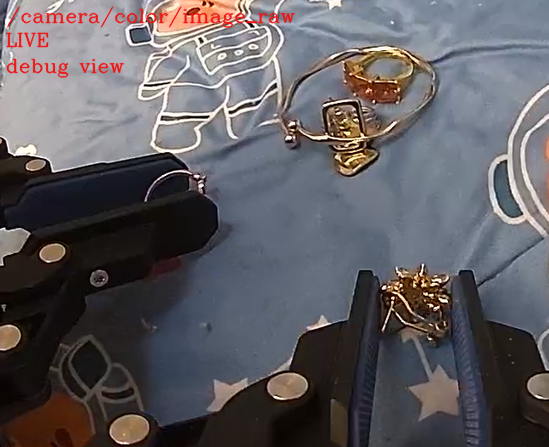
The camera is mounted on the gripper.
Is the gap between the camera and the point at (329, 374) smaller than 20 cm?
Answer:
Yes.
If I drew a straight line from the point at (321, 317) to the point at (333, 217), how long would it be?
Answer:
3.1 cm.
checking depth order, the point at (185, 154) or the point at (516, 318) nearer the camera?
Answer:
The point at (516, 318).
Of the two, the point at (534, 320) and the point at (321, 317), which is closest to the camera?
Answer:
The point at (534, 320).
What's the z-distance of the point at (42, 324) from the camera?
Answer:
10.9 cm.
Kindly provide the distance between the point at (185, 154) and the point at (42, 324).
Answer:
9.2 cm.
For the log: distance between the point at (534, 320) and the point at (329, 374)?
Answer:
5.9 cm.
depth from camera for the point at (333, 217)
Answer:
15.1 cm.
